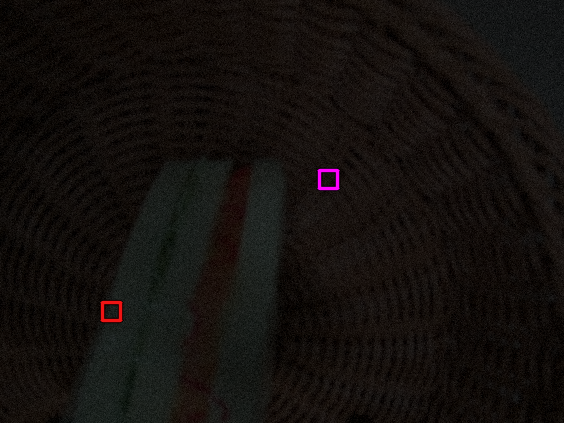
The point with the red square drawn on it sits 0.138 meters from the camera.
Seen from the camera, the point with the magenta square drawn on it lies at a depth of 0.191 meters.
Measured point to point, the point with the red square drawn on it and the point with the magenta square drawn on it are 0.097 meters apart.
